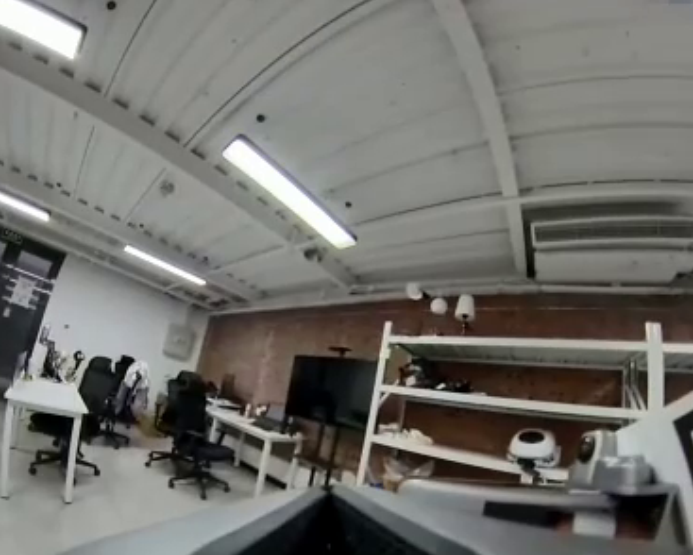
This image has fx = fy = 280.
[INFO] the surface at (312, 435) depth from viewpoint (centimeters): 294.6
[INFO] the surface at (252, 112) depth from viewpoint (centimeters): 182.5
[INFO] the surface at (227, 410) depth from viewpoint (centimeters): 356.6
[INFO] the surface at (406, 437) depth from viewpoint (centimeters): 200.0
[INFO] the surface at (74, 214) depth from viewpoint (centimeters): 273.1
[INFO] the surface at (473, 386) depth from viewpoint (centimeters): 235.3
